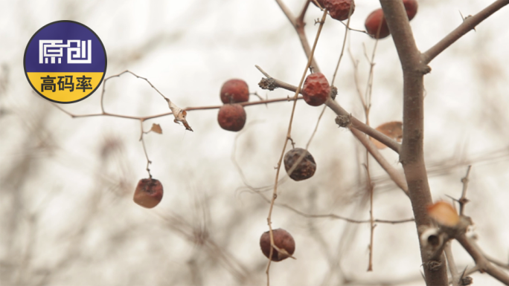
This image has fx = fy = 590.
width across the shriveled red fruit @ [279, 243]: 0.7 in
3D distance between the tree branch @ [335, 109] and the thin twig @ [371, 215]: 3.3 in
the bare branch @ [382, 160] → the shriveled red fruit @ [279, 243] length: 2.7 in
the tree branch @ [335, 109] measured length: 2.8 in
